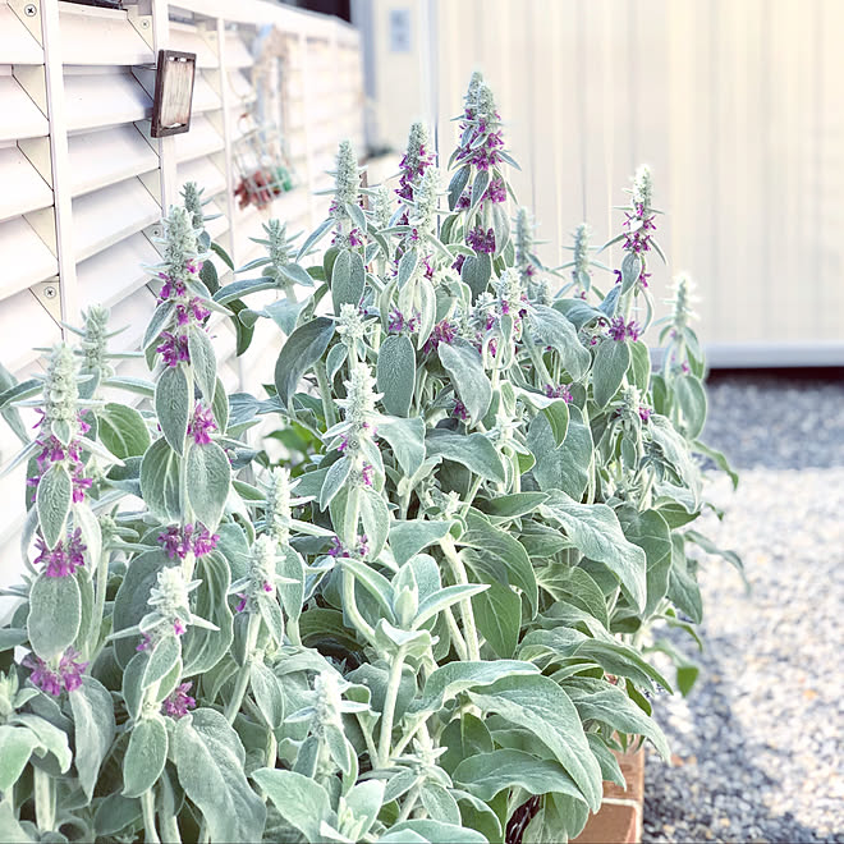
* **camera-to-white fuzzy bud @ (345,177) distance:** 1.83 m
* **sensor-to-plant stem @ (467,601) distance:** 1.78 m
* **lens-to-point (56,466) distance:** 1.39 m
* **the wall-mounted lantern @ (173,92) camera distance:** 2.23 m
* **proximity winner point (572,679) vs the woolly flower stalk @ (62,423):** the woolly flower stalk @ (62,423)
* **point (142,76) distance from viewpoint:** 2.24 m
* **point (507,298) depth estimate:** 1.80 m
